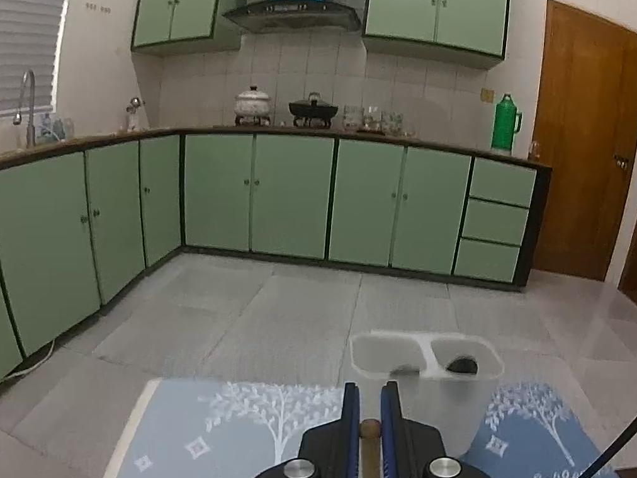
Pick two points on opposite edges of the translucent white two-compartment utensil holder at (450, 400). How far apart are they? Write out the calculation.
True span ~ 15.1 cm
Edges: (350, 347), (487, 405)
Span in the image = sqrt((487 - 350)**2 + (405 - 347)**2) = 149 px
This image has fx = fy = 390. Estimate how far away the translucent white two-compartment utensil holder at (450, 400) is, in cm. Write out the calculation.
Depth = focal length * true span / span in the image = 390 * 15.1 / 149 = 39.5 cm
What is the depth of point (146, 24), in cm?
172.9
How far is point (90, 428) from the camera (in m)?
0.904
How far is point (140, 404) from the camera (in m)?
0.408
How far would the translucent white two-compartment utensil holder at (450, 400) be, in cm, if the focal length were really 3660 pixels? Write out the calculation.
Depth = focal length * true span / span in the image = 3660 * 15.1 / 149 = 370.9 cm
